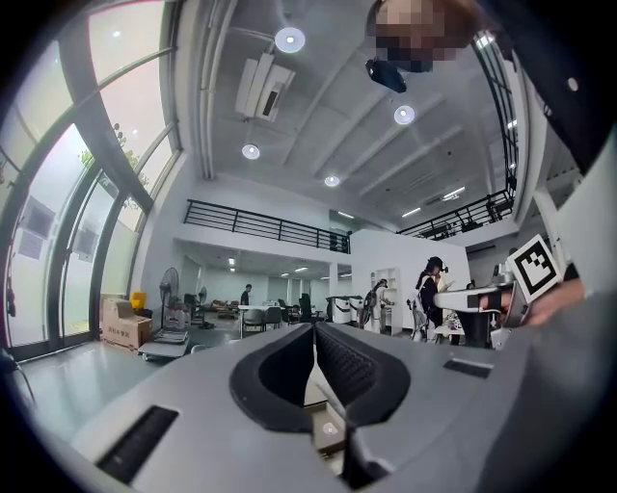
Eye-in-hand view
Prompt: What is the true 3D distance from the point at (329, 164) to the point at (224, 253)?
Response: 523.5 cm

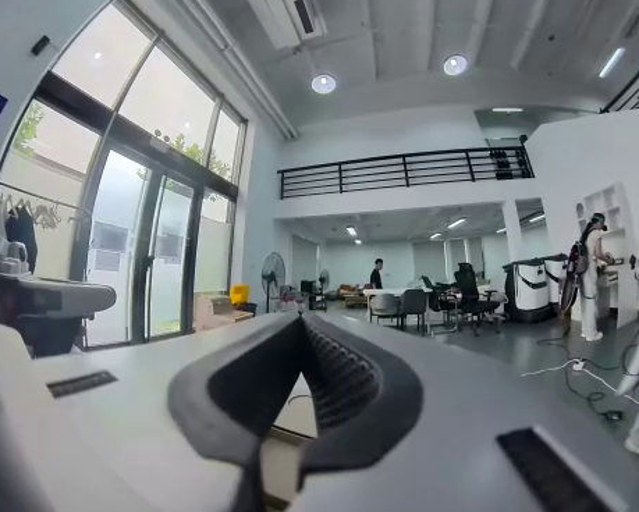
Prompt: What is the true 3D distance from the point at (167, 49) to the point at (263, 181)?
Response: 314.9 cm

